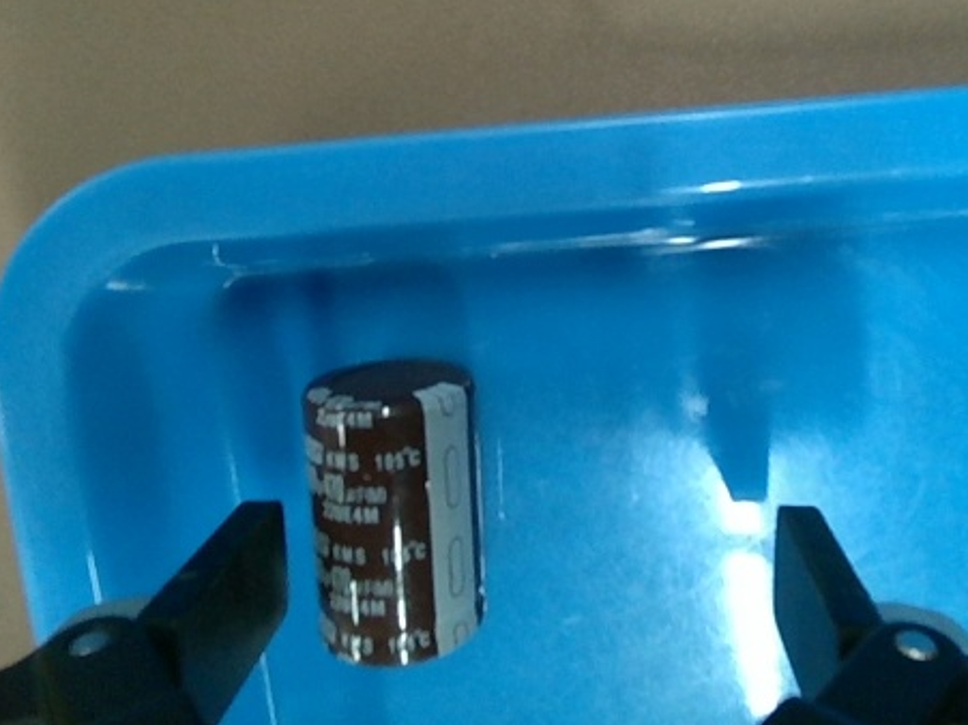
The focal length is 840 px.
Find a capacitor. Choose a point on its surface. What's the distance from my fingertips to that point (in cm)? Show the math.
Where the fingertips would meet: pixel (529, 555), depth: about 16.4 cm
Capacitor: pixel (396, 513), depth: about 13.4 cm
Ahead = object depth - fingertip depth = 13.4 - 16.4 = -3.0 cm
Right of the fingertips: about -2.0 cm
Down from the fingertips: about -1.8 cm
Distance = sqrt(ahead^2 + right^2 + down^2) = sqrt((-3.0)^2 + (-2.0)^2 + (-1.8)^2) = 4.0 cm
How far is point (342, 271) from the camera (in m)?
0.157
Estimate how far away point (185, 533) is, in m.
0.153
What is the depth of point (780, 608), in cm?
14.7
